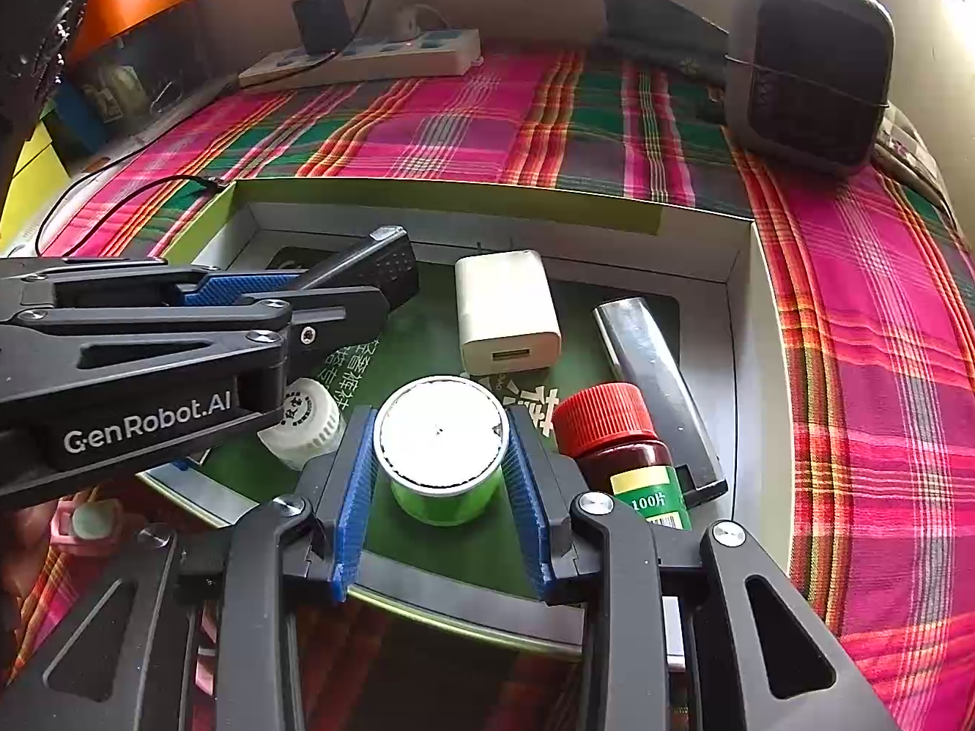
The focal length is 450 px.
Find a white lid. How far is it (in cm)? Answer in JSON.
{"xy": [439, 434], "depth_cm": 10.8}
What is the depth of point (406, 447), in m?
0.11
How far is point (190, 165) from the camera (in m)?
0.33
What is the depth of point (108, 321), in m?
0.07
